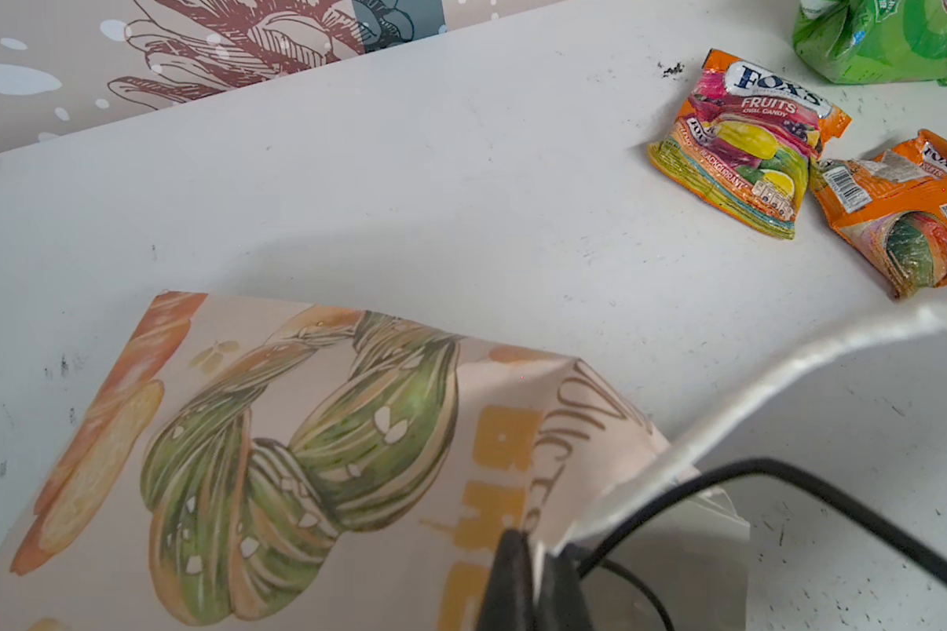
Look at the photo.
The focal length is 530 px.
Operator: need width of the multicoloured packet @ x=753, y=124
Answer in millimeters.
Robot: 114
Operator: I'd like the distance from the camera to the green packet @ x=879, y=30. Answer in millimeters.
Robot: 463
Operator: How far into the scene is the multicoloured packet @ x=753, y=124, counting from the camera? Answer in millimeters.
Robot: 438
